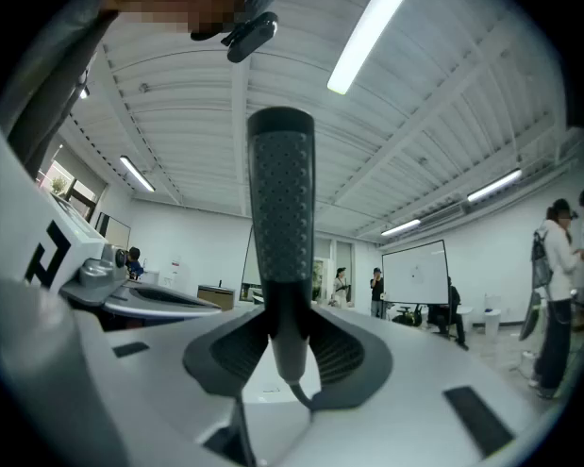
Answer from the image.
(1) What distance separates point (218, 108) from the camera? Answer in feet. Reply in plain English.
Solution: The photo places point (218, 108) at a depth of 4.2 feet.
(2) Along the viewing direction, how far away is point (262, 106)? Answer in feet. Reply in plain English.
Solution: The depth of point (262, 106) is 4.2 feet.
(3) Estimate depth: point (403, 141). Answer in feet. Reply in plain English.
Solution: From the lens, point (403, 141) is about 4.2 feet away.
(4) Say how much deeper point (185, 216) sits than point (406, 143). Answer in feet. Reply in plain English.
Solution: The depth gap between point (406, 143) and the farther point (185, 216) is 6.7 feet.
(5) Let me know whether point (392, 147) is farther from the camera than 3 feet.
Solution: yes
(6) Give me the range from the camera to point (339, 135). Answer in feet. Reply in plain English.
Solution: The range from the camera to point (339, 135) is 5.2 feet.
